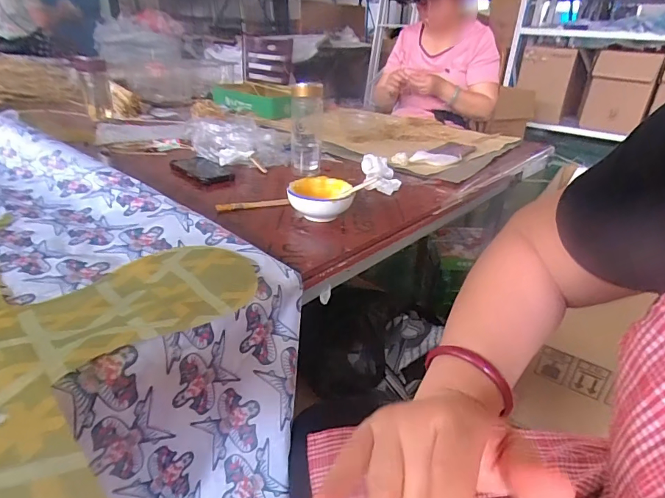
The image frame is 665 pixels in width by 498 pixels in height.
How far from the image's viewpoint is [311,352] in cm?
107.2

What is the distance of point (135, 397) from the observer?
39.0 centimetres

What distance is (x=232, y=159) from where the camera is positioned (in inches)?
36.24

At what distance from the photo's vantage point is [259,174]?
0.894 meters

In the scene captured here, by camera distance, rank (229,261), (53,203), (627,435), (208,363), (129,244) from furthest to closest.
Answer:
(53,203)
(129,244)
(229,261)
(208,363)
(627,435)

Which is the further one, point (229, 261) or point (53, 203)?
point (53, 203)

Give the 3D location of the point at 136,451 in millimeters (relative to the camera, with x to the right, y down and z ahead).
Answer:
(-191, 197, 410)

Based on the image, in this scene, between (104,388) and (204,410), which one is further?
(204,410)

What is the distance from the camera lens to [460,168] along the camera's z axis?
98.3cm

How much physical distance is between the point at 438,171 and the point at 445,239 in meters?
0.487

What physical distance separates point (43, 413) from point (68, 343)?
0.277 ft

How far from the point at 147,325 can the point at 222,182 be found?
47.6 centimetres

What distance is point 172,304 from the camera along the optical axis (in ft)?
1.433

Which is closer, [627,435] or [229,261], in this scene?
[627,435]

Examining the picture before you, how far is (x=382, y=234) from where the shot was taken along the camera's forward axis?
0.657 m

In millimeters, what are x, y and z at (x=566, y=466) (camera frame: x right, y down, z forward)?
(220, 205, 396)

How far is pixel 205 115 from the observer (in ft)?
3.712

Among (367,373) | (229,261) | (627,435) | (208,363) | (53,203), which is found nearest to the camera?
(627,435)

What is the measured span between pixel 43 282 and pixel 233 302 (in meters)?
0.231

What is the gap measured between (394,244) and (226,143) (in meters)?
0.475

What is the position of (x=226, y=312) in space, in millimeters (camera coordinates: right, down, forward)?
(-109, 66, 437)

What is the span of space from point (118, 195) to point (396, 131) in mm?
808

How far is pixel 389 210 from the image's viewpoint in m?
0.766
